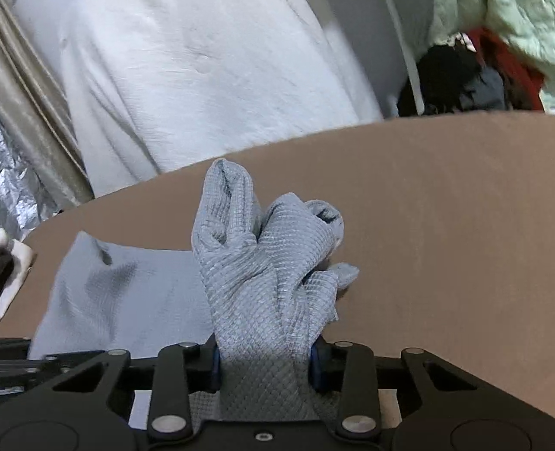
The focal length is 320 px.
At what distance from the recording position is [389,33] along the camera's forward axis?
0.689 metres

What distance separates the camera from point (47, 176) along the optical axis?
3.709ft

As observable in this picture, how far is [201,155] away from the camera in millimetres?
729

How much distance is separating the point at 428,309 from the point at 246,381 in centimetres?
15.8

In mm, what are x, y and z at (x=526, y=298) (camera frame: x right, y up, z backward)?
(178, -45, -180)

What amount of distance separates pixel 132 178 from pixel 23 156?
0.656m

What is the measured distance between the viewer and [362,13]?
66.3 centimetres

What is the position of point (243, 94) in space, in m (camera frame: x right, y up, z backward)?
(-0.069, 0.282, -0.662)

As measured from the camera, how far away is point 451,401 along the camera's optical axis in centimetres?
5.8

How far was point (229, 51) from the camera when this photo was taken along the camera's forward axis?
62.4 cm

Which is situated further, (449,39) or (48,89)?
(48,89)

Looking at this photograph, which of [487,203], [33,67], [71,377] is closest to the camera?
[71,377]

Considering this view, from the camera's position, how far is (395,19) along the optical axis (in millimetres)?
642

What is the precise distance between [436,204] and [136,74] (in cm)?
69.3

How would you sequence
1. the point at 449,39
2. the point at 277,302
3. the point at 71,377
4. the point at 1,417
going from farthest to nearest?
the point at 449,39, the point at 277,302, the point at 71,377, the point at 1,417

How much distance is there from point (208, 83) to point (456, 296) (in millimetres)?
645

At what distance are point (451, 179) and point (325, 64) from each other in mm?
414

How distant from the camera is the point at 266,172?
461 millimetres

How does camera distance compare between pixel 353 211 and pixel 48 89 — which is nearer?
pixel 353 211

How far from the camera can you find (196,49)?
633 millimetres

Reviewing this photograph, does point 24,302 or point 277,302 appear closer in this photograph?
point 277,302

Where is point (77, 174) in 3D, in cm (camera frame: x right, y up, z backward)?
(-85.4, 24.6, -122.1)

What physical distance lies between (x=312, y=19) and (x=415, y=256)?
58.3cm
